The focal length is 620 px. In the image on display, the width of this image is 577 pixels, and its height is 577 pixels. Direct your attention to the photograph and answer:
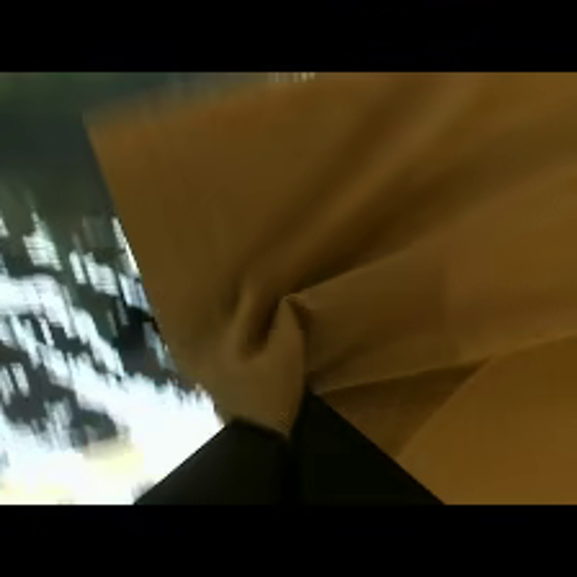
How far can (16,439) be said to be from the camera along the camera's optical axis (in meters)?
0.23

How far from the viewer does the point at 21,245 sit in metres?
0.22

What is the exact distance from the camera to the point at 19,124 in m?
0.22

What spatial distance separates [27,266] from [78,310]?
2.4 centimetres

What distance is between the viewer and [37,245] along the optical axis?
22.4 cm

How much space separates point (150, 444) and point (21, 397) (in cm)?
5.1

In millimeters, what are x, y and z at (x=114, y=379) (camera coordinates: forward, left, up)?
(234, 59, -31)

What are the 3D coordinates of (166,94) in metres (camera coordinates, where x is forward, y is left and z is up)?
(0.217, 0.036, 0.072)

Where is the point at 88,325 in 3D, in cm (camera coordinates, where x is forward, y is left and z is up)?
(23.0, 6.7, -1.0)

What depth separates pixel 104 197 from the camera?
22.3cm

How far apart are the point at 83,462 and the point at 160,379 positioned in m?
0.04

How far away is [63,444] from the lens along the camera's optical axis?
0.24 metres

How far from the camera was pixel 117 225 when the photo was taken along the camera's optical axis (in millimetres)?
225

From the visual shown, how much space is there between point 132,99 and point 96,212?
0.04 m

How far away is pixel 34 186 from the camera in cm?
22.1

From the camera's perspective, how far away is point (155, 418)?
23.7 cm

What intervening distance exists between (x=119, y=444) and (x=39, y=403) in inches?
1.33

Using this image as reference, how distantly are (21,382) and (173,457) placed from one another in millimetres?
64
